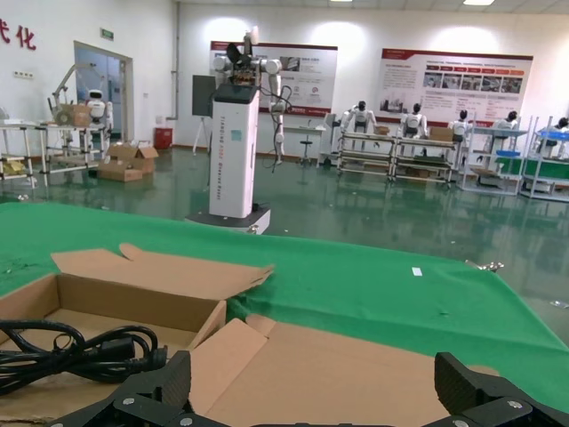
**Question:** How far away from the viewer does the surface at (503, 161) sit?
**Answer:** around 538 cm

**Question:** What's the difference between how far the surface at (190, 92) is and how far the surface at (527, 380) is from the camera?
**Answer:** around 644 cm

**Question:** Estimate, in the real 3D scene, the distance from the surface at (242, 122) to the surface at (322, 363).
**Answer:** around 227 cm

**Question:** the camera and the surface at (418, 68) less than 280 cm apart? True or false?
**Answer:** false

